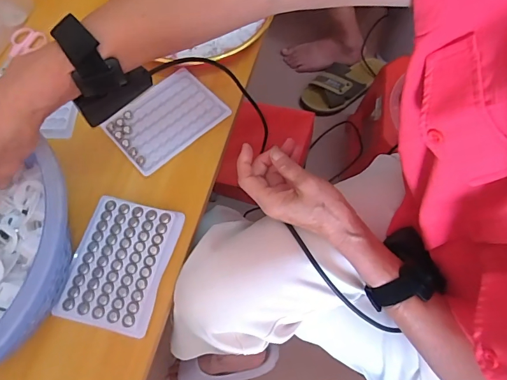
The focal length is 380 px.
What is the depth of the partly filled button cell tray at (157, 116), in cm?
45.8
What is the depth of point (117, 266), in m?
0.379
